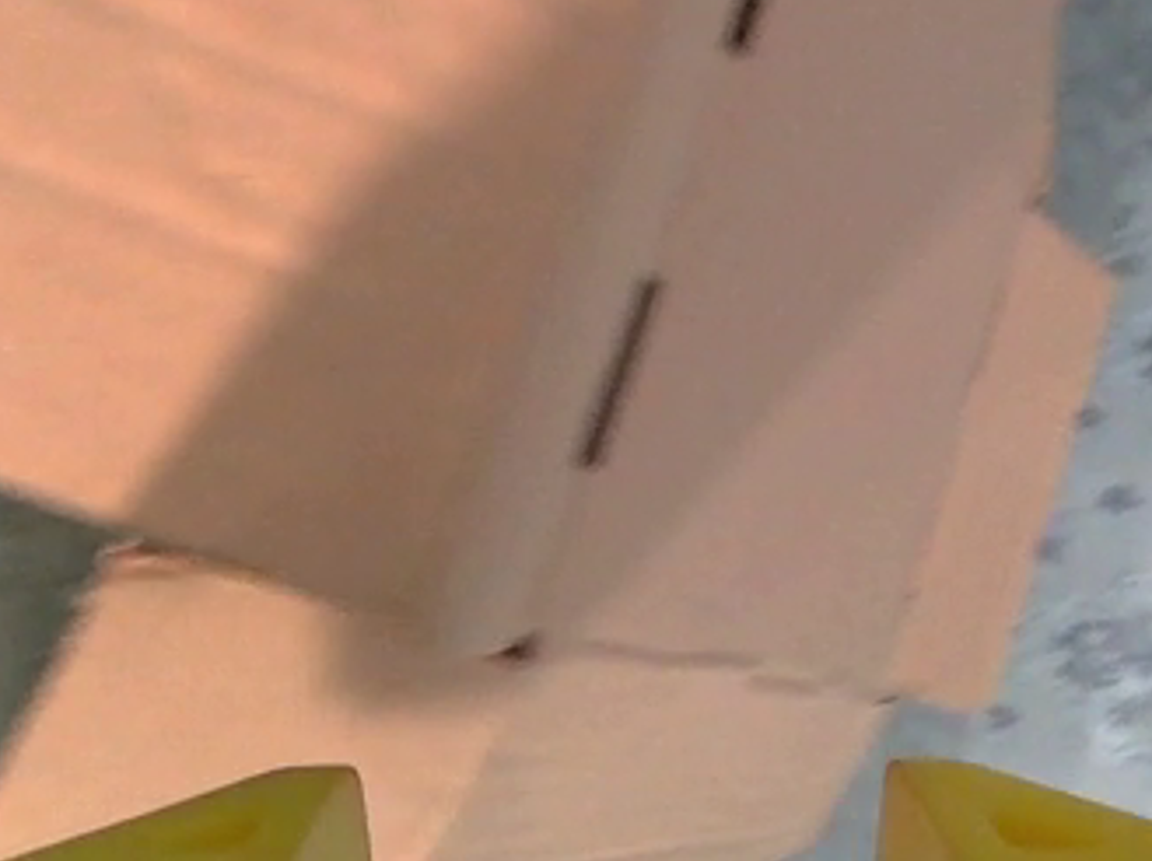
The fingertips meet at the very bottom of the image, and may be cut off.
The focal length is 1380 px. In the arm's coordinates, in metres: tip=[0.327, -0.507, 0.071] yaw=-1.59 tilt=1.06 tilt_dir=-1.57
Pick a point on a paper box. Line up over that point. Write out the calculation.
Paper box: pixel (474, 75)
Where the gripper would land: (225, 668)
Offset right in the image ≈ 0.011 m
Offset up in the image ≈ 0.048 m
Image right, in the arm's axes = (cos(yaw), sin(yaw)) = (cos(-1.59), sin(-1.59)) = (-0.019, -1.000)
Image up, in the arm's axes = (-sin(yaw), cos(yaw)) = (1.000, -0.019)
Move = offset right · image right + offset up · image up = 0.011 · (-0.019, -1.000) + 0.048 · (1.000, -0.019) = (0.048, -0.012) m
Target = tip + move = (0.327, -0.507) + (0.048, -0.012) = (0.375, -0.519) m
Distance to move = √(0.048² + (-0.012)²) = 0.049 m
Lined up before moving (within 0.02 m)? 0.049 ≥ 0.02, so no
